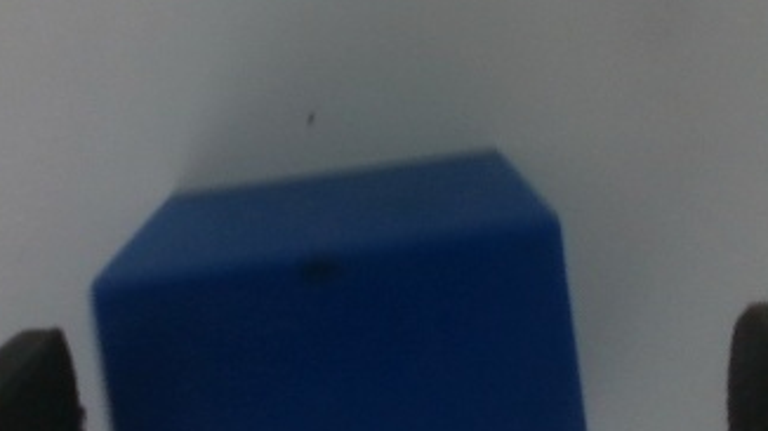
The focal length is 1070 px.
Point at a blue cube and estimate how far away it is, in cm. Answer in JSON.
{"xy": [342, 349], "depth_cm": 13.0}
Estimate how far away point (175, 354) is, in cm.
12.9
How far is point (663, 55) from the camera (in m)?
0.169
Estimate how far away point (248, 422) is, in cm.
13.0
